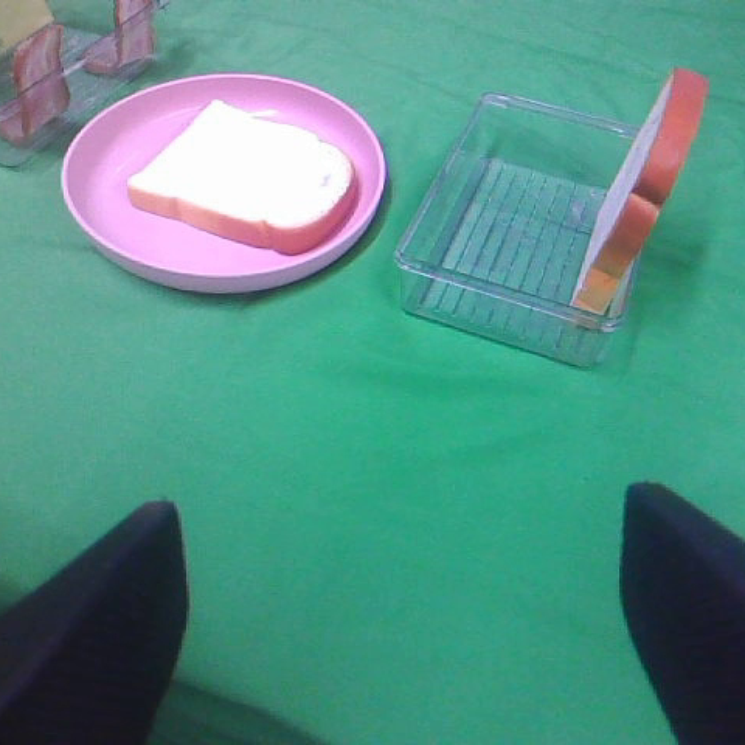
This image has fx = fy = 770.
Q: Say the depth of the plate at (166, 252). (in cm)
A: About 48.7 cm from the camera.
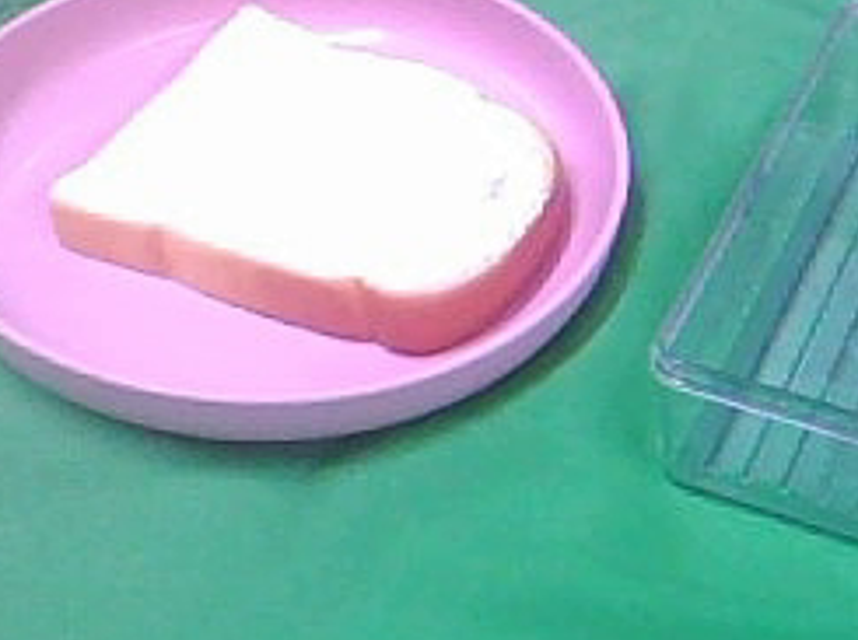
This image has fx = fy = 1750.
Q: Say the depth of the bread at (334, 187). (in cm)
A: About 50.2 cm from the camera.
